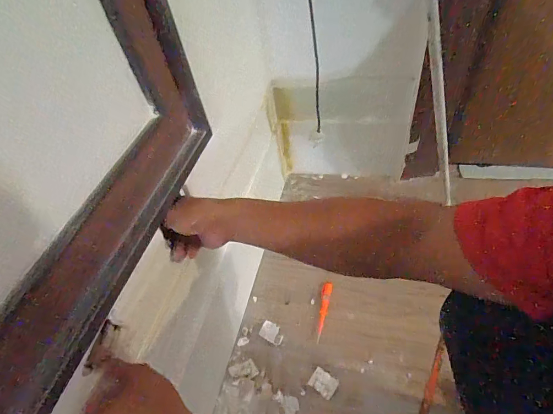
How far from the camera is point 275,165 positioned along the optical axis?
0.96m

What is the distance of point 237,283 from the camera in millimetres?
757

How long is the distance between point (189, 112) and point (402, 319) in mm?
569

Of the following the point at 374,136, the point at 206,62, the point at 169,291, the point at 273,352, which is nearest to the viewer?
the point at 169,291

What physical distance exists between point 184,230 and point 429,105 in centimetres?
63.4

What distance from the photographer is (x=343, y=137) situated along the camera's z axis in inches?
34.71

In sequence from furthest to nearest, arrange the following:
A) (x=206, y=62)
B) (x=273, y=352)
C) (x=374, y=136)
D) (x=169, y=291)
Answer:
1. (x=374, y=136)
2. (x=206, y=62)
3. (x=273, y=352)
4. (x=169, y=291)

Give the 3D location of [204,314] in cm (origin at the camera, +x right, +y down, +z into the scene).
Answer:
(-15.2, 22.5, 70.6)

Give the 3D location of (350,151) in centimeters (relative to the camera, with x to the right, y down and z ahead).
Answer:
(20.0, -15.0, 91.4)

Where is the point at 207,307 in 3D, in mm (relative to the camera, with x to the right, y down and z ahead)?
(-147, 213, 714)

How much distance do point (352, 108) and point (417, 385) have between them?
1.985 ft

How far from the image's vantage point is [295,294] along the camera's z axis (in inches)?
29.47

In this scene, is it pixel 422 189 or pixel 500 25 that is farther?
pixel 422 189

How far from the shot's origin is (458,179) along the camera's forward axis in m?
0.90

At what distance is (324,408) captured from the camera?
0.61 metres

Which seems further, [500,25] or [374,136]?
[374,136]

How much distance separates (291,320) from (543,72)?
733 millimetres

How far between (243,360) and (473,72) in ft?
2.48

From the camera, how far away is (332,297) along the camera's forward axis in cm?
73.0

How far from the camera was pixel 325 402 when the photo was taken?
617mm

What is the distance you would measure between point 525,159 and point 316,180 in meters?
0.55

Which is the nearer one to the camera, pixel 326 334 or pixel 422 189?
pixel 326 334

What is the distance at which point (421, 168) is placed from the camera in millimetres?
912
